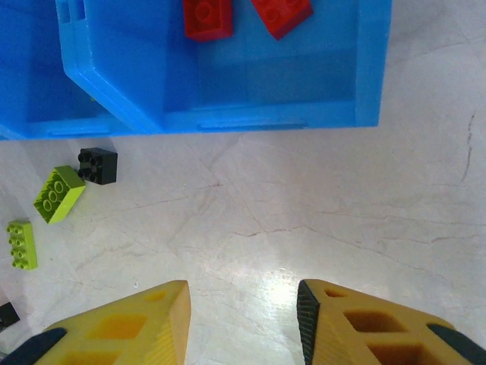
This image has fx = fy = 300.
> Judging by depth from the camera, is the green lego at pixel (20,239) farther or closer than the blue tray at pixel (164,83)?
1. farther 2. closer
1.
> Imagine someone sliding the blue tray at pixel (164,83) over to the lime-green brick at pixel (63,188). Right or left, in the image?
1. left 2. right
1.
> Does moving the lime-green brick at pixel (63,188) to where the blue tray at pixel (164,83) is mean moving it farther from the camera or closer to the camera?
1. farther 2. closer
2.
